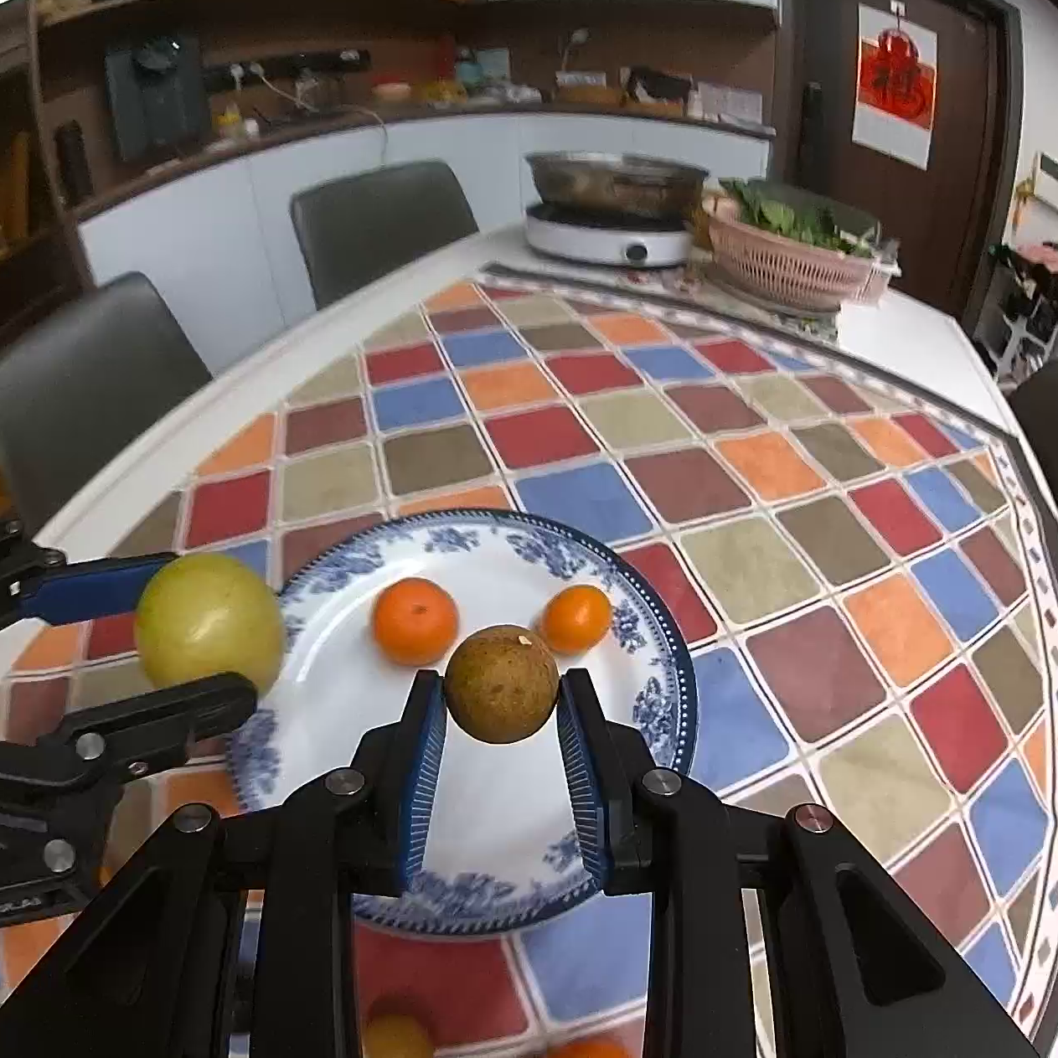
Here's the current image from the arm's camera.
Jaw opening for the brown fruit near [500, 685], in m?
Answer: 0.026
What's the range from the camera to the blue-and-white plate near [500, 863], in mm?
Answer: 174
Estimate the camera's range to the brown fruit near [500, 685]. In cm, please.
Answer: 11.1
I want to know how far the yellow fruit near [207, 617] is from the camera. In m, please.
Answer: 0.121
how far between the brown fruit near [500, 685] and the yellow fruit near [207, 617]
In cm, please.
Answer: 7.9
